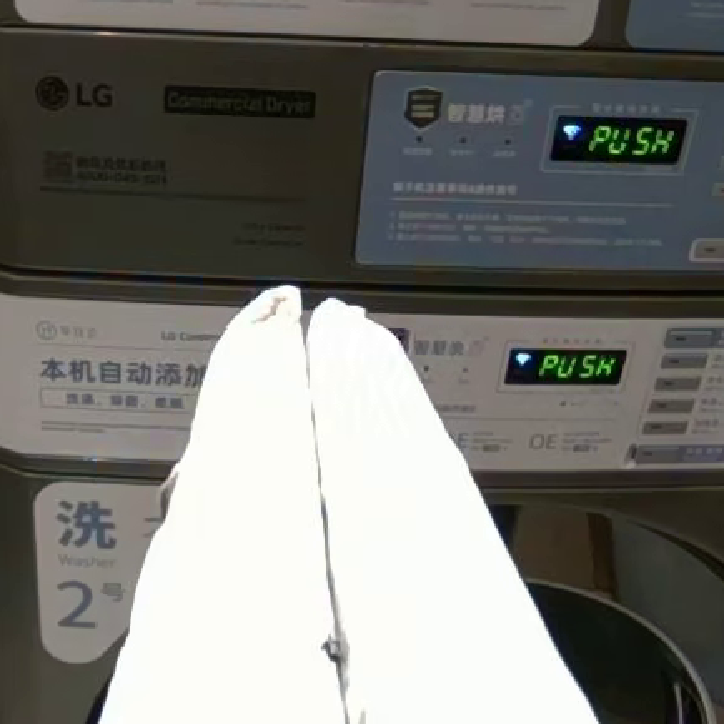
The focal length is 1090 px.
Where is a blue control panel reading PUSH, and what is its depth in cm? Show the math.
Pixel: (531, 172)
Endpoints: (626, 268), (631, 80)
Size in pixels = √((631 − 626)² + (268 − 80)²) = 188 px
Real size ≈ 10.2 cm
Depth = focal length × real size / size in pixels = 1090 × 10.2 / 188 = 59.1 cm
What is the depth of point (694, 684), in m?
0.79
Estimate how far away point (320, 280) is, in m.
0.60
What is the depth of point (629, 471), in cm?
67.3
